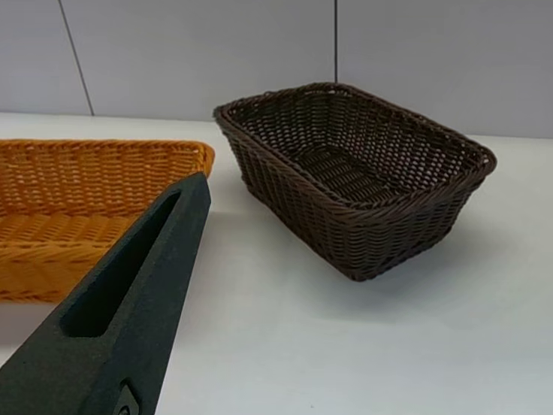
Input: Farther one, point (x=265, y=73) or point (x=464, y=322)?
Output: Point (x=265, y=73).
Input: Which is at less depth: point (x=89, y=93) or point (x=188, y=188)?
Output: Point (x=188, y=188).
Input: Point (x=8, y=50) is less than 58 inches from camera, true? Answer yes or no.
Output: Yes.
